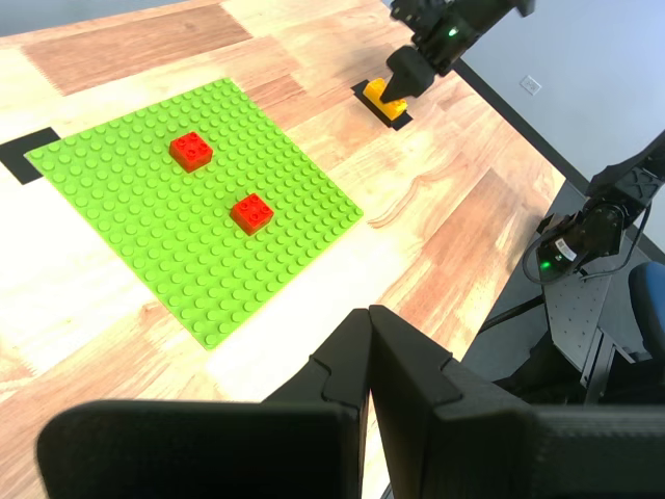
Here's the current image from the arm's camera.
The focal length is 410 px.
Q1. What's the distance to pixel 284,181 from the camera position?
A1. It's 48.5 cm away.

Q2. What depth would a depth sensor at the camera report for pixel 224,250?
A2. Roughly 41.0 cm from the viewpoint.

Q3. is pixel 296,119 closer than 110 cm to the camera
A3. Yes

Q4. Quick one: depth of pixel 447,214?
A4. I'd estimate 57.6 cm.

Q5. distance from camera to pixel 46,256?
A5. Pixel 46,256 sits about 34.3 cm away.

